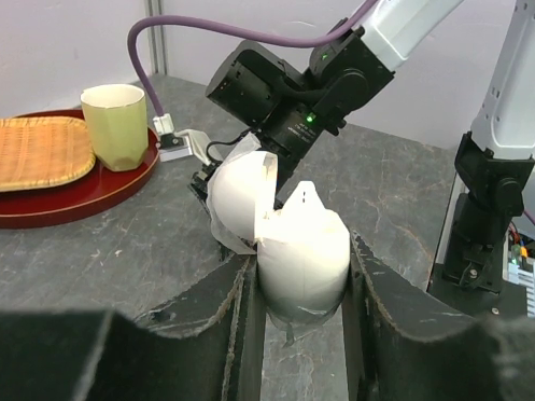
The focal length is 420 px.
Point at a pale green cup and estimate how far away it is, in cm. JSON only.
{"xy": [114, 108], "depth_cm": 55.7}
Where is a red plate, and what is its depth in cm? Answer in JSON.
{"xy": [102, 189], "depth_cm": 59.1}
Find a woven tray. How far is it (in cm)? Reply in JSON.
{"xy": [9, 154], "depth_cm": 61.5}
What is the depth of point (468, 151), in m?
0.51
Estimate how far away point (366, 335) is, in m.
0.08
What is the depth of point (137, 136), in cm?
60.4
